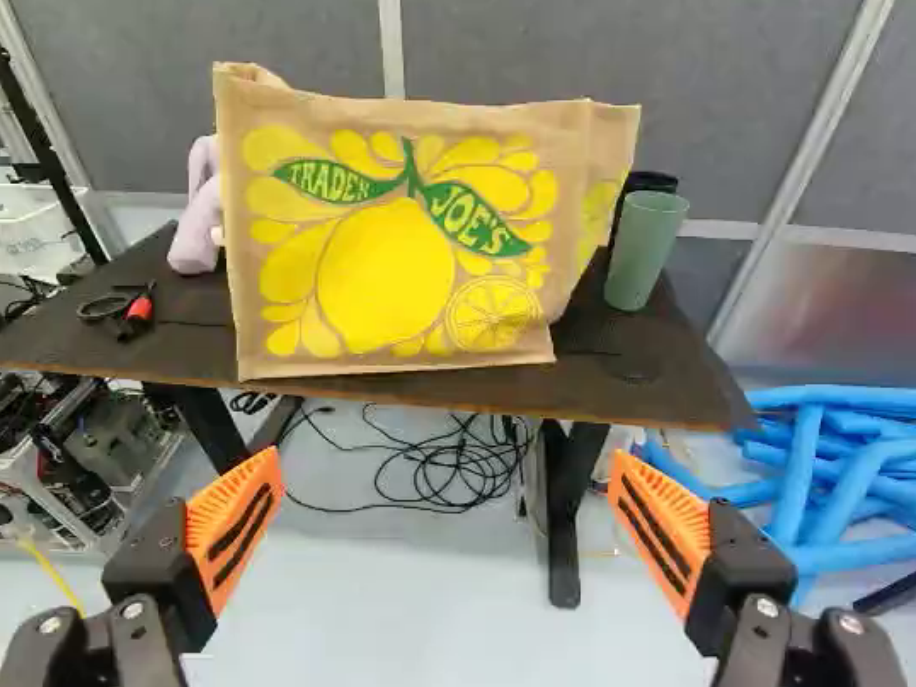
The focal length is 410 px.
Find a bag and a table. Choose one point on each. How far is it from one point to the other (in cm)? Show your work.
Bag: at (399, 278), depth ≈ 51.3 cm
Table: at (652, 398), depth ≈ 53.3 cm
Gap across the image ≈ 36.4 cm
Depth gap = 53.3 - 51.3 = 2.0 cm
Straight-line distance = √(gap across the image² + depth gap²) = √(36.4² + 2.0²) = 36.5 cm
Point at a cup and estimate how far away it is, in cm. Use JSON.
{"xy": [644, 250], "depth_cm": 63.2}
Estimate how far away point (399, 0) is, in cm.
74.6
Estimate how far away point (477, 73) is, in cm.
81.1
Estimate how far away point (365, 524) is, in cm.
106.3
